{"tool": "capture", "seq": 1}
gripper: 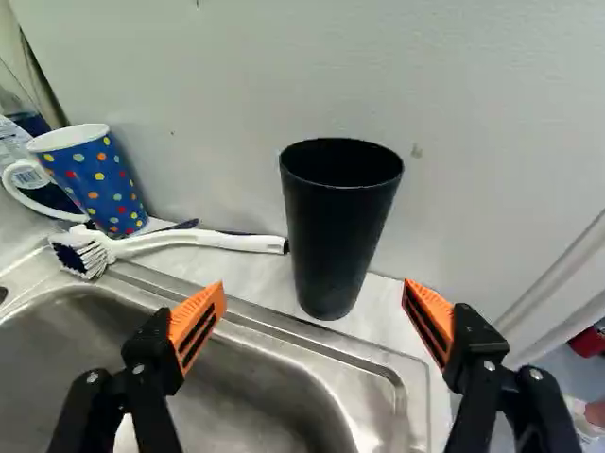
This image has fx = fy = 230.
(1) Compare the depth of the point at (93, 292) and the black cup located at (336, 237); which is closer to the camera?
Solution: black cup located at (336, 237)
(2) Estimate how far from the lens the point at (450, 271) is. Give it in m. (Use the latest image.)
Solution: 0.256
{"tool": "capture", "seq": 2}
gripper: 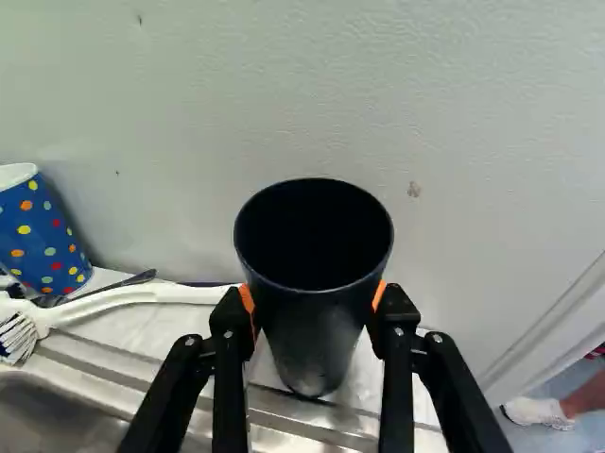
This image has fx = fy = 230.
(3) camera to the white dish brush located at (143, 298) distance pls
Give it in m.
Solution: 0.257
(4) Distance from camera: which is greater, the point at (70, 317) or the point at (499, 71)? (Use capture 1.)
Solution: point at (70, 317)
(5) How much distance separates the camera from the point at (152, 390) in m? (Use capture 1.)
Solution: 0.094
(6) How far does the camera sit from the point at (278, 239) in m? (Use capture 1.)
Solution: 0.311
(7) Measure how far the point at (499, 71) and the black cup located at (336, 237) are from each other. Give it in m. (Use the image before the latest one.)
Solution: 0.157
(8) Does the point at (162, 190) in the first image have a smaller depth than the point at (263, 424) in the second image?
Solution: No
